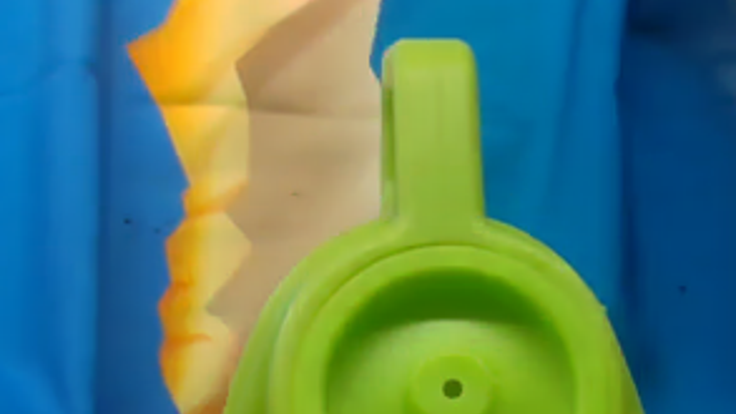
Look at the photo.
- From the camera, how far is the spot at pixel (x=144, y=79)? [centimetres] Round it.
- Approximately 61 centimetres.
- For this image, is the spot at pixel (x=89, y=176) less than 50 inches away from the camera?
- Yes.
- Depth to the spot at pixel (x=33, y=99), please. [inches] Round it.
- Approximately 24 inches.
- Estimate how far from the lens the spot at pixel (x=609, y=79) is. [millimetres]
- Approximately 581 millimetres.
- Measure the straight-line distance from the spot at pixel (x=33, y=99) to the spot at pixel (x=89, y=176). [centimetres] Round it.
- Approximately 6 centimetres.
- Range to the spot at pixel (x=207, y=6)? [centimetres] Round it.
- Approximately 62 centimetres.
